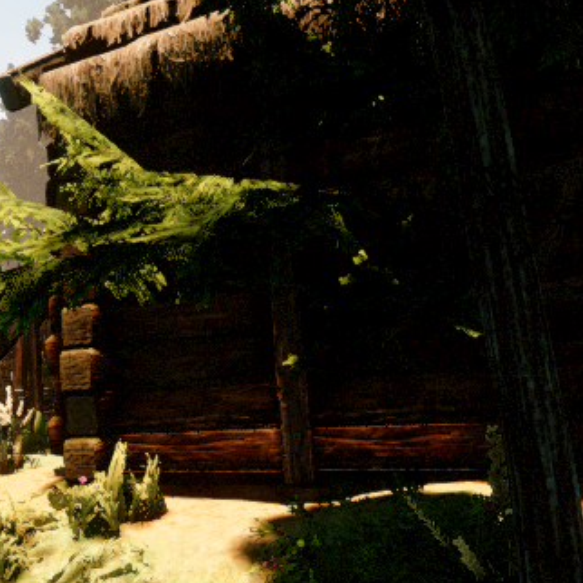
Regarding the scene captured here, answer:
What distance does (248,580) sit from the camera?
299 cm

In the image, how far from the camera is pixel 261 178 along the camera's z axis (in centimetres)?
471

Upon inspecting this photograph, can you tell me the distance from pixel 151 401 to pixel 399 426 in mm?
1969

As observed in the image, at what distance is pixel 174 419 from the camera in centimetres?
464

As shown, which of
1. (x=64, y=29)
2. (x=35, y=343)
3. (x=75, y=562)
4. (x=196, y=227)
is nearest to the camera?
(x=196, y=227)

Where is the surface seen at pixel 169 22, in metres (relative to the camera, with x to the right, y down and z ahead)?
(-1.15, -2.42, 5.36)

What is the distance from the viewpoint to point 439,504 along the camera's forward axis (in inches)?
136

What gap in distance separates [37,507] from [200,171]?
3.03m

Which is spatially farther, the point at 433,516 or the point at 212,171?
the point at 212,171

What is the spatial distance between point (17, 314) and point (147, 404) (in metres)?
2.70

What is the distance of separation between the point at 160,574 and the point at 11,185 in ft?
229

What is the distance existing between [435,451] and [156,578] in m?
2.17

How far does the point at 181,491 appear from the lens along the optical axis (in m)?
4.95

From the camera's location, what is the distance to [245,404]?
4.55 m

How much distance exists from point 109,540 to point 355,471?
6.11ft

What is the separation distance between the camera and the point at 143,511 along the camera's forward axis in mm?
4033

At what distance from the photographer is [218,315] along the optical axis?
4.70 m

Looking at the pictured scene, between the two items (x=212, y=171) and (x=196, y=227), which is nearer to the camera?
(x=196, y=227)

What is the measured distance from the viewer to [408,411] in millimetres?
4330

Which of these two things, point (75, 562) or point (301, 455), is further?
point (301, 455)

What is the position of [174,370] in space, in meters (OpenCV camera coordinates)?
(-0.99, 0.66, 4.70)

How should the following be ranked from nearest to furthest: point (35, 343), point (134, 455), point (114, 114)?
point (134, 455)
point (114, 114)
point (35, 343)

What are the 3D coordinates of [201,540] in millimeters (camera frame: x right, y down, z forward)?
(-539, 1493, 3314)
